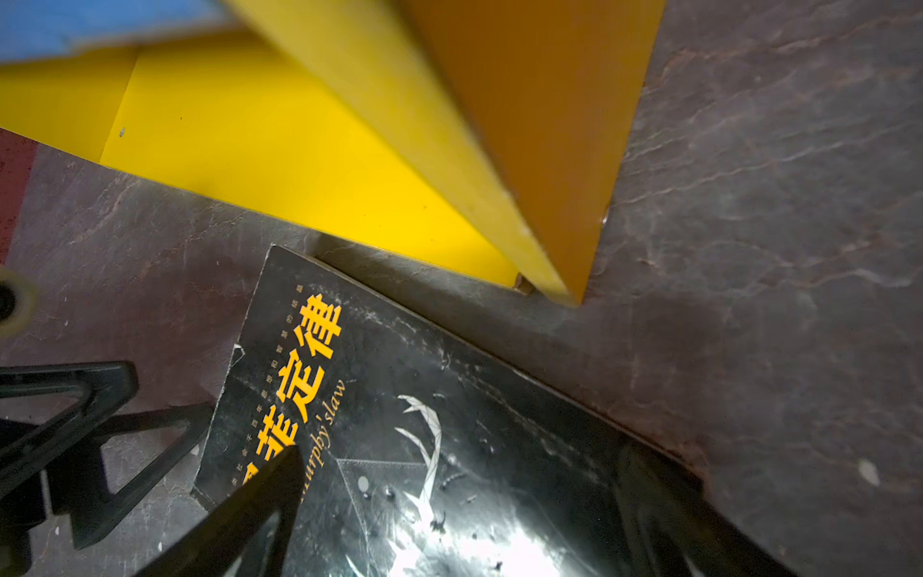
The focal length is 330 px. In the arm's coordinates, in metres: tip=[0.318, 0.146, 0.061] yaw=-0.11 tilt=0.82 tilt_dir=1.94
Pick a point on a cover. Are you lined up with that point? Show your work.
Cover: pixel (450, 424)
Spot straight below the gripper: (490, 443)
Gap right in the image ≈ -0.016 m
Gap up in the image ≈ 0.005 m
Image right, in the arm's axes = (cos(yaw), sin(yaw)) = (cos(-0.11), sin(-0.11)) = (0.994, -0.110)
Image up, in the arm's axes = (-sin(yaw), cos(yaw)) = (0.110, 0.994)
Move = gap right × image right + gap up × image up = -0.016 × (0.994, -0.110) + 0.005 × (0.110, 0.994) = (-0.015, 0.007) m
Target = tip + move = (0.318, 0.146) + (-0.015, 0.007) = (0.303, 0.153) m
Length of the move = √((-0.015)² + 0.007²) = 0.017 m
Lined up (within 0.02 m)? 0.017 < 0.02, so yes
